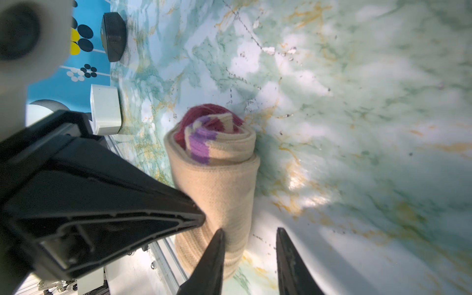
Along the gripper's pointing direction, the roll @ (217, 179) lies ahead of the fingertips by 0.3 in.
To point right at the roll @ (217, 179), I need to shift 0.6 in left and 1.3 in up.
